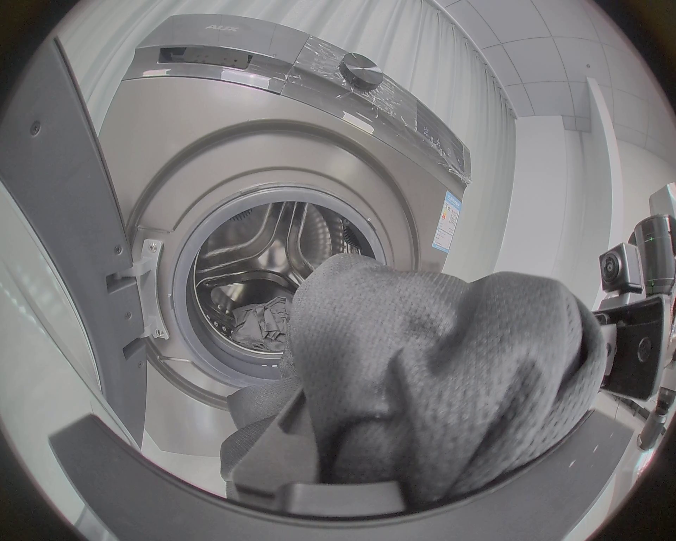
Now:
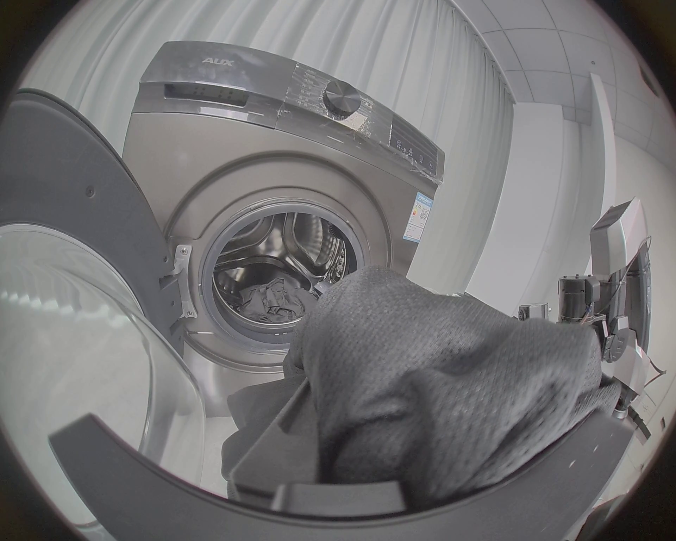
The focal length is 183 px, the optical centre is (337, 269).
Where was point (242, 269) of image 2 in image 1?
[240, 286]
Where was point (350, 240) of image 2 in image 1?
[371, 244]
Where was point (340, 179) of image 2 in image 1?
[360, 164]
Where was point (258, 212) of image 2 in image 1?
[251, 198]
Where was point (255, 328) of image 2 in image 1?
[246, 357]
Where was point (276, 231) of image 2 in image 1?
[278, 243]
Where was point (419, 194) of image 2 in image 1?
[448, 194]
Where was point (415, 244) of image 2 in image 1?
[444, 254]
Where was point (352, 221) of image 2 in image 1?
[375, 220]
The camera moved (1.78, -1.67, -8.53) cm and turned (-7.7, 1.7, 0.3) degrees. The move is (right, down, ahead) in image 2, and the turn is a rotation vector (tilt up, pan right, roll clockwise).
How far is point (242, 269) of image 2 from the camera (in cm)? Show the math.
Match in image 1: (240, 286)
Lens distortion: too large to triangulate
Depth ≈ 54.6 cm
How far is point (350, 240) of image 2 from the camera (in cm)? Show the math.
Match in image 1: (371, 244)
Lens distortion: small
Corrected for the turn = (371, 244) rotated by (7.7, -1.7, -0.3) degrees = (366, 218)
Disparity in y = 218 - 240 = -22 px
Pixels from centre = 218 - 269 = -51 px
Depth = (focal length × move down - pixels from centre × move ahead) / disparity = (183 × (-1.67) - (-51) × (-8.53)) / (-22) = (-305.61 - 435.03) / (-22) = -740.64 / (-22) = 33.7 cm
